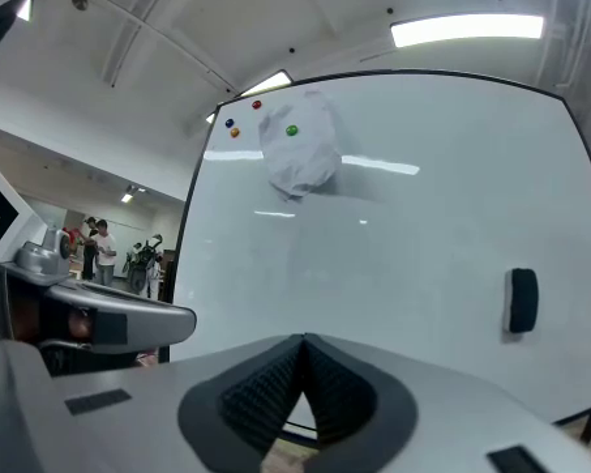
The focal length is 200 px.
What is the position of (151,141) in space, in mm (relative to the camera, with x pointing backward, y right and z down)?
(-2589, -2281, -1499)

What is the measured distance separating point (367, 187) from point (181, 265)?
507 millimetres

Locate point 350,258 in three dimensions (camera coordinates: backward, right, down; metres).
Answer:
(-0.356, 0.102, 0.040)

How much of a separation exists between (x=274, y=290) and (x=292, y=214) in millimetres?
162

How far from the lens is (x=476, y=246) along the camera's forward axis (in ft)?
0.909

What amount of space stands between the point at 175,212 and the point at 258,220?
4.474m

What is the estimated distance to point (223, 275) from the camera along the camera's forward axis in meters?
0.446

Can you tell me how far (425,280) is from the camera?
30.1 centimetres

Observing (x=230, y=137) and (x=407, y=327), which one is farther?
(x=230, y=137)

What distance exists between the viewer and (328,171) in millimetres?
385

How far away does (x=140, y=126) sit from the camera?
7.808ft

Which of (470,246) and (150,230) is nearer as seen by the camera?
(470,246)

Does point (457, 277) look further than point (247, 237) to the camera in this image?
No

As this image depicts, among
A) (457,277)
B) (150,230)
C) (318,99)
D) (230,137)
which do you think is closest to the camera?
(457,277)

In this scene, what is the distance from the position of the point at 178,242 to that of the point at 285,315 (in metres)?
0.382

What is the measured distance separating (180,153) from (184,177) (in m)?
0.413

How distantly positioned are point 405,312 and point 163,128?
3.847 m

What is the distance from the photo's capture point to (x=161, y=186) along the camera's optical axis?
9.282 feet

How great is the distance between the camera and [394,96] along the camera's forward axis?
1.295 feet

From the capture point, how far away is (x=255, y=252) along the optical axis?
0.429 meters

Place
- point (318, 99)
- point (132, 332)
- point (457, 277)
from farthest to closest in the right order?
point (318, 99) > point (457, 277) > point (132, 332)

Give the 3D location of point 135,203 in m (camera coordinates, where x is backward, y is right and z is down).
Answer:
(-3.978, -3.832, -0.802)

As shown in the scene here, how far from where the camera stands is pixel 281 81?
159.4 centimetres
